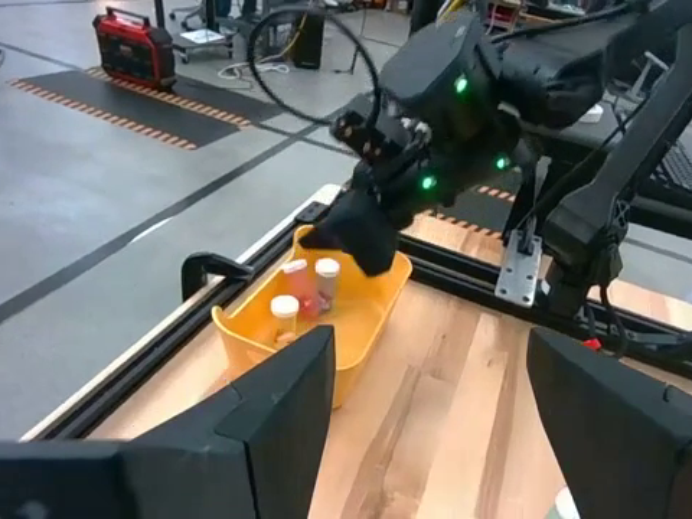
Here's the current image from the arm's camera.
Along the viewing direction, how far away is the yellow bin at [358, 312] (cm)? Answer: 55.6 cm
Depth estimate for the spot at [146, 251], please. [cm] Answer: 192.1 cm
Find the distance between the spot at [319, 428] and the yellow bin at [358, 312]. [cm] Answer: 46.6 cm
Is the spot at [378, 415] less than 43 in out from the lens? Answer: Yes
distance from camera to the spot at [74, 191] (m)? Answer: 2.209 m
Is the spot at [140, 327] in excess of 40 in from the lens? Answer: Yes
